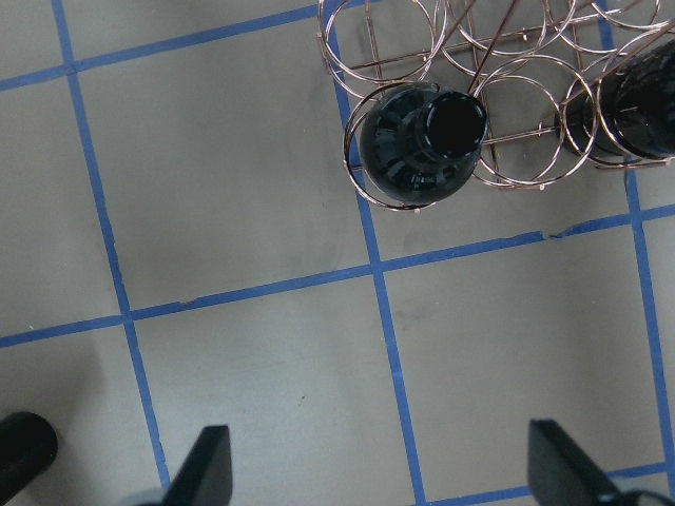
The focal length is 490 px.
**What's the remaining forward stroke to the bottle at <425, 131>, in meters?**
0.041 meters

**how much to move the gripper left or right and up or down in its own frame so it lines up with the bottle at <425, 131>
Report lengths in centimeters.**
right 2.1 centimeters, up 10.3 centimeters

